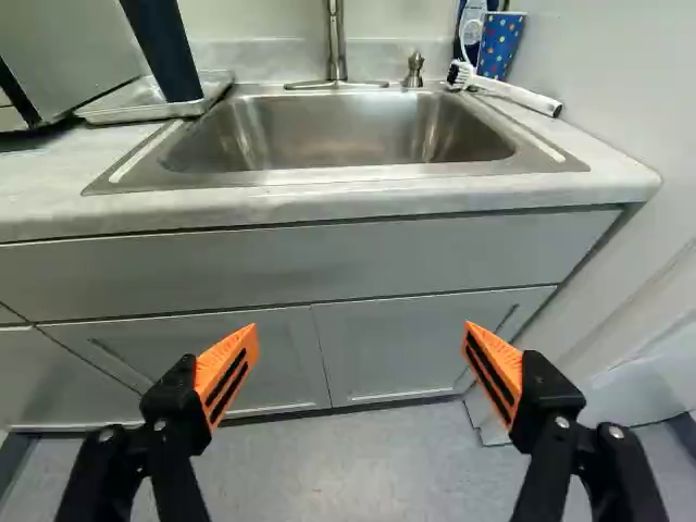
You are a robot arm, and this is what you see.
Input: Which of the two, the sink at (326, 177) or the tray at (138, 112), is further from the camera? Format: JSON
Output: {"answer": "tray"}
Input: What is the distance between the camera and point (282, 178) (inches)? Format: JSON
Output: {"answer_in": 12.4}
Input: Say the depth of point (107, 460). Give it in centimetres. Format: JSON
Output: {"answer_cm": 9.1}
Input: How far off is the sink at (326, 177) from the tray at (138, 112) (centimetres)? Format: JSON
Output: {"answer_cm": 40.9}
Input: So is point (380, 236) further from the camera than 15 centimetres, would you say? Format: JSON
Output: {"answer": true}
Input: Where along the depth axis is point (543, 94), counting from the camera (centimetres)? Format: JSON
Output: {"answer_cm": 54.8}
